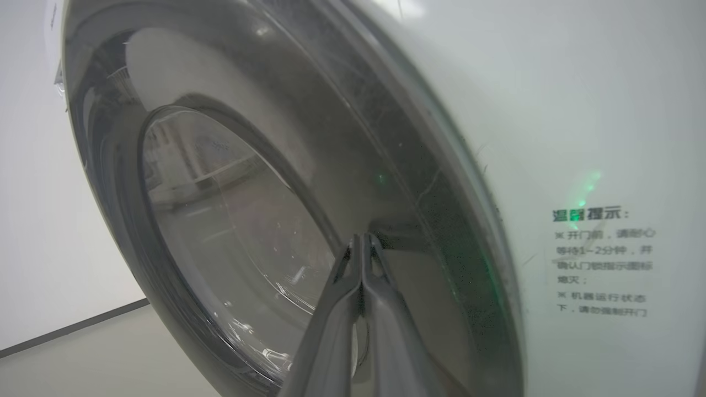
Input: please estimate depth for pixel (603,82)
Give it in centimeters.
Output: 8.3 centimeters.
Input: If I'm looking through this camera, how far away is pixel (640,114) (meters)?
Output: 0.081 meters.
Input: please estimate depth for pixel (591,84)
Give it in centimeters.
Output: 8.4 centimeters.
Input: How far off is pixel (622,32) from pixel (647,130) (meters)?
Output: 0.032 meters.
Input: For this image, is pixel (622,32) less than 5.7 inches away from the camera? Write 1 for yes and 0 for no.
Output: 1
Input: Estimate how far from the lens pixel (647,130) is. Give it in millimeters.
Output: 81 millimeters.
